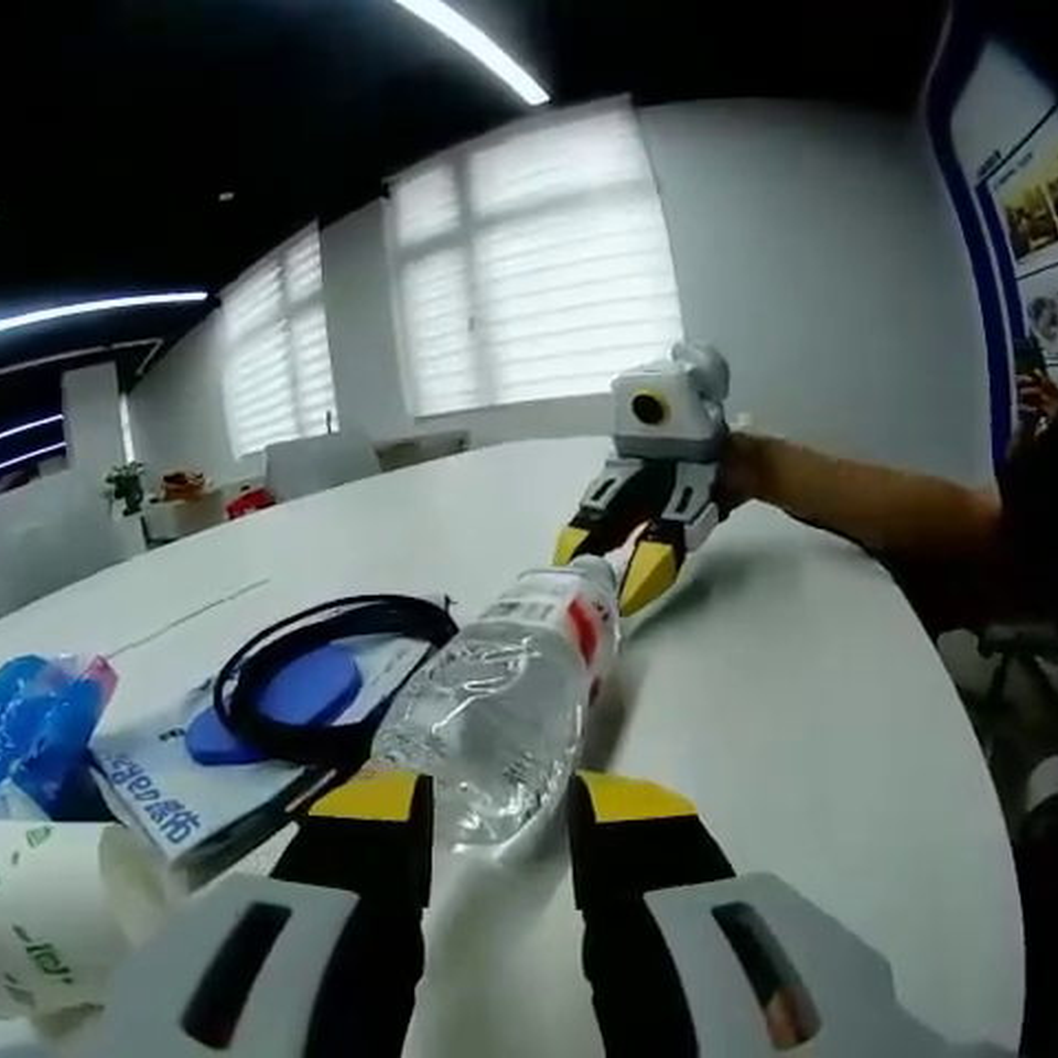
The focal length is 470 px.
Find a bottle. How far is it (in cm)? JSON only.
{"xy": [488, 721], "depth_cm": 12.6}
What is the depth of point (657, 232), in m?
1.754
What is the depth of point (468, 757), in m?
0.120
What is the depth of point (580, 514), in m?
0.308
